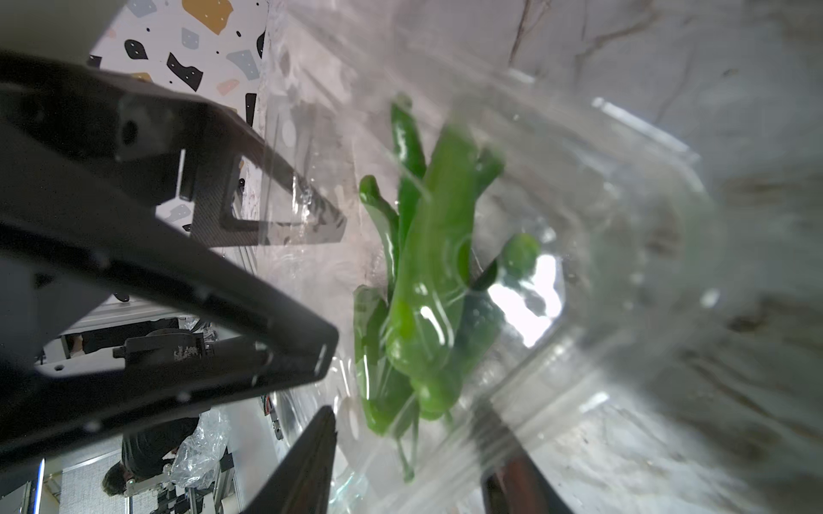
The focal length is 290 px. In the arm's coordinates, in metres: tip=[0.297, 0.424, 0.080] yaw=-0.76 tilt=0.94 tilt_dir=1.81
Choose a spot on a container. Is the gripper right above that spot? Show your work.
Container: at (607, 261)
Where the gripper would land: (502, 372)
Error right in the image ≈ 0.041 m
Error up in the image ≈ 0.048 m
Image right, in the arm's axes = (cos(yaw), sin(yaw)) = (cos(-0.76), sin(-0.76)) = (0.725, -0.689)
Image up, in the arm's axes = (-sin(yaw), cos(yaw)) = (0.689, 0.725)
Move = error right × image right + error up × image up = 0.041 × (0.725, -0.689) + 0.048 × (0.689, 0.725) = (0.063, 0.007) m
Target = tip + move = (0.297, 0.424) + (0.063, 0.007) = (0.360, 0.431) m
Length of the move = √(0.063² + 0.007²) = 0.063 m
Lined up (within 0.02 m)? 0.063 ≥ 0.02, so no
